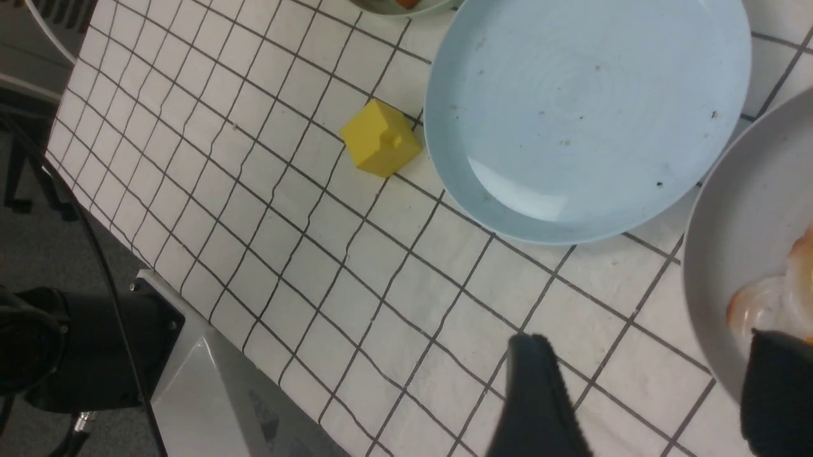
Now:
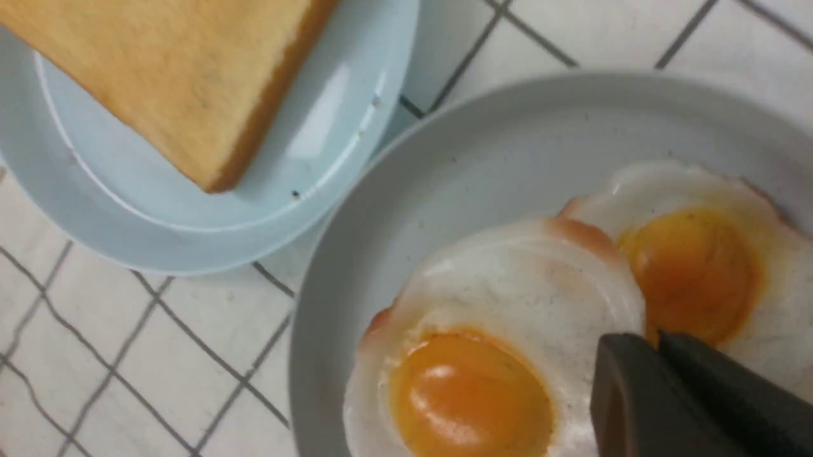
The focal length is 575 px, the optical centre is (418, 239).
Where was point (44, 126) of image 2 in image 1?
[468, 175]
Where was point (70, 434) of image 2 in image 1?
[488, 383]
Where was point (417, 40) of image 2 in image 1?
[741, 74]
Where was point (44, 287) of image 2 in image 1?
[463, 285]
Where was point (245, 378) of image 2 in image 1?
[630, 319]
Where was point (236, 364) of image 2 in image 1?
[623, 310]
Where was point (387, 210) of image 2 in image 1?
[740, 178]
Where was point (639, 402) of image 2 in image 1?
on the gripper
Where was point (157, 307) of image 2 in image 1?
[555, 280]
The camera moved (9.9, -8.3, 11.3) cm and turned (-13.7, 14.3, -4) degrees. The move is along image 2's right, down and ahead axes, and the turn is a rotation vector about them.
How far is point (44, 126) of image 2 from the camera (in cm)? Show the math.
In image 1: (468, 175)
Lens distortion: small
Without the rotation = (468, 175) rotated by (13.7, -14.3, 4) degrees = (331, 26)
Parallax in x = 331 - 44 = 287 px
Pixels from centre = 331 - 418 = -87 px
Depth = (focal length * move right - pixels from centre * move ahead) / parallax = (575 * 9.9 - (-87) * 11.3) / 287 = (5692.5 - (-983.1)) / 287 = 6675.6 / 287 = 23.3 cm
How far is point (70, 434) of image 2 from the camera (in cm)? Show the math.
In image 1: (488, 383)
Lens distortion: small
Without the rotation = (488, 383) rotated by (13.7, -14.3, 4) degrees = (338, 242)
Parallax in x = 338 - 70 = 268 px
Pixels from centre = 338 - 418 = -80 px
Depth = (focal length * move right - pixels from centre * move ahead) / parallax = (575 * 9.9 - (-80) * 11.3) / 268 = (5692.5 - (-904)) / 268 = 6596.5 / 268 = 24.6 cm
